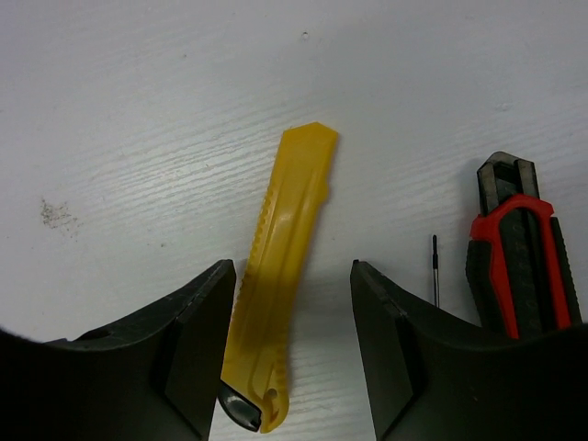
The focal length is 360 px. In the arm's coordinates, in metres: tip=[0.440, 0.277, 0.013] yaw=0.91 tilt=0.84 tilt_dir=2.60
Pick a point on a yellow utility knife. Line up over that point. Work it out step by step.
Yellow utility knife: at (254, 399)
Where the gripper would land: (290, 269)
Offset right in the picture ≈ -0.014 m
Offset up in the picture ≈ -0.052 m
Picture right, in the arm's axes = (cos(yaw), sin(yaw)) = (cos(0.91), sin(0.91)) = (0.614, 0.790)
Picture up, in the arm's axes = (-sin(yaw), cos(yaw)) = (-0.790, 0.614)
Move = offset right * picture right + offset up * picture up = -0.014 * (0.614, 0.790) + (-0.052) * (-0.790, 0.614) = (0.032, -0.043) m
New position = tip + move = (0.440, 0.277) + (0.032, -0.043) = (0.472, 0.234) m
Length of the move = sqrt(0.032^2 + (-0.043)^2) = 0.054 m
Lined up already (within 0.02 m)? 0.054 >= 0.02, so no
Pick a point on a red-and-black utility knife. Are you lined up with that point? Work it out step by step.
Red-and-black utility knife: at (517, 268)
Where the gripper would land: (290, 269)
Offset right in the picture ≈ 0.084 m
Offset up in the picture ≈ 0.002 m
Picture right, in the arm's axes = (cos(yaw), sin(yaw)) = (cos(0.91), sin(0.91)) = (0.614, 0.790)
Picture up, in the arm's axes = (-sin(yaw), cos(yaw)) = (-0.790, 0.614)
Move = offset right * picture right + offset up * picture up = 0.084 * (0.614, 0.790) + 0.002 * (-0.790, 0.614) = (0.050, 0.068) m
New position = tip + move = (0.440, 0.277) + (0.050, 0.068) = (0.490, 0.345) m
Length of the move = sqrt(0.050^2 + 0.068^2) = 0.084 m
Lined up (within 0.02 m)? 0.084 >= 0.02, so no
